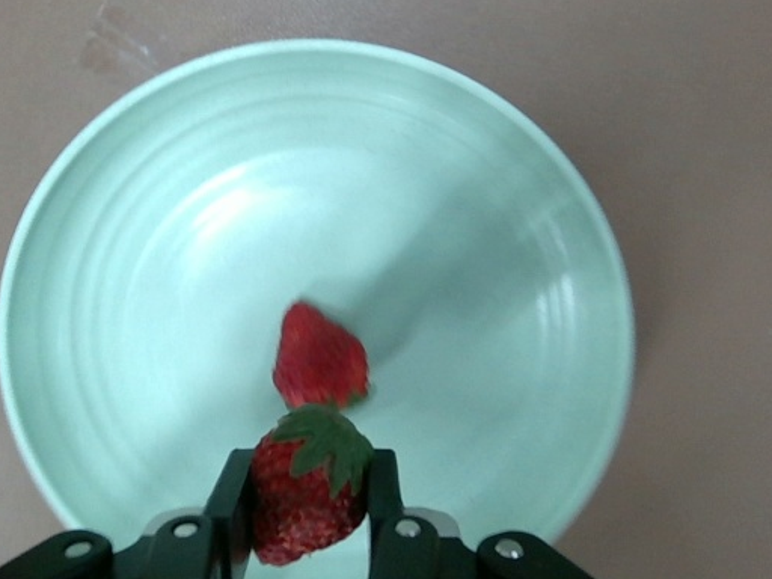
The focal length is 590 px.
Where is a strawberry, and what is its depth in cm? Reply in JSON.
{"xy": [309, 463], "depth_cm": 14.0}
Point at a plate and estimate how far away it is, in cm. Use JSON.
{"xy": [350, 177], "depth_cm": 19.0}
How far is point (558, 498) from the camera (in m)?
0.203
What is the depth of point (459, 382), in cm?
20.4
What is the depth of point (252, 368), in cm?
20.3
